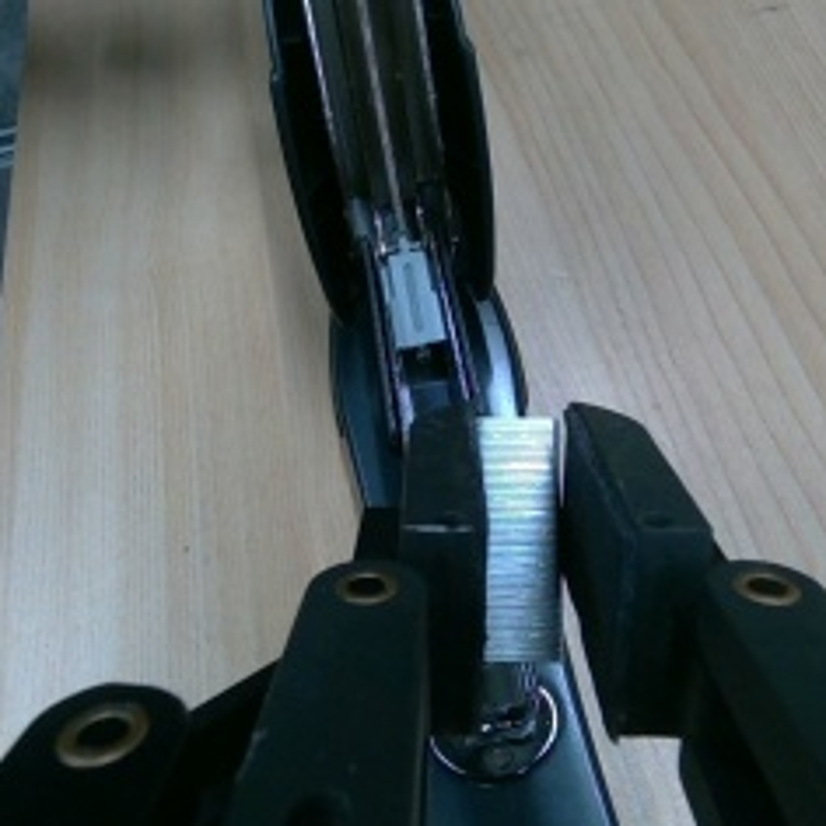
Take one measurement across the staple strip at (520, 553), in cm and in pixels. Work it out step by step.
True size ≈ 3.2 cm
Opposite edges: (517, 417), (524, 658)
Size in pixels = √((524 − 517)² + (658 − 417)²) = 241 px
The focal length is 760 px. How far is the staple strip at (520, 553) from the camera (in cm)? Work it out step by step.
Depth = focal length × true size ÷ size in pixels = 760 × 3.2 ÷ 241 = 10.1 cm
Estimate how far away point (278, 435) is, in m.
0.219
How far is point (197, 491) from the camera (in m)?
0.212
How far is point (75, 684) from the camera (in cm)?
18.8
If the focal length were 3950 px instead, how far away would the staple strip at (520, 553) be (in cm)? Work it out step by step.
Depth = focal length × true size ÷ size in pixels = 3950 × 3.2 ÷ 241 = 52.4 cm
